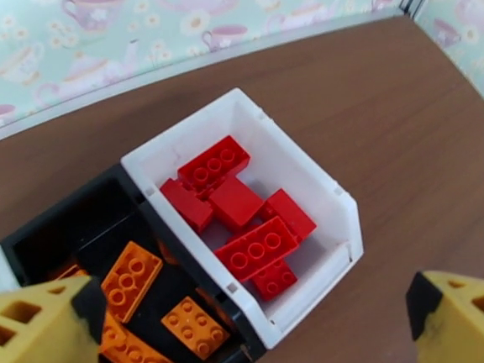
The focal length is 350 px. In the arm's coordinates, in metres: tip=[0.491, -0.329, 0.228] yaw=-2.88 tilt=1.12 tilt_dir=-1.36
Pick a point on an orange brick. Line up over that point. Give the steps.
Orange brick: at (194, 328)
Spot straight below the gripper: (220, 338)
Offset right in the image ≈ -0.021 m
Offset up in the image ≈ 0.008 m
Image right, in the arm's axes = (cos(yaw), sin(yaw)) = (cos(-2.88), sin(-2.88)) = (-0.966, -0.259)
Image up, in the arm's axes = (-sin(yaw), cos(yaw)) = (0.259, -0.966)
Move = offset right × image right + offset up × image up = -0.021 × (-0.966, -0.259) + 0.008 × (0.259, -0.966) = (0.022, -0.002) m
Target = tip + move = (0.491, -0.329) + (0.022, -0.002) = (0.513, -0.331) m
Length of the move = √(0.022² + (-0.002)²) = 0.022 m
Lined up to begin with (within 0.02 m)? 0.022 ≥ 0.02, so no
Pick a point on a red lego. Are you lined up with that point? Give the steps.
Red lego: at (269, 243)
Spot straight below the gripper: (220, 338)
Offset right in the image ≈ 0.037 m
Offset up in the image ≈ 0.079 m
Image right, in the arm's axes = (cos(yaw), sin(yaw)) = (cos(-2.88), sin(-2.88)) = (-0.966, -0.259)
Image up, in the arm's axes = (-sin(yaw), cos(yaw)) = (0.259, -0.966)
Move = offset right × image right + offset up × image up = 0.037 × (-0.966, -0.259) + 0.079 × (0.259, -0.966) = (-0.015, -0.086) m
Target = tip + move = (0.491, -0.329) + (-0.015, -0.086) = (0.476, -0.415) m
Length of the move = √((-0.015)² + (-0.086)²) = 0.087 m
Lined up (within 0.02 m)? 0.087 ≥ 0.02, so no
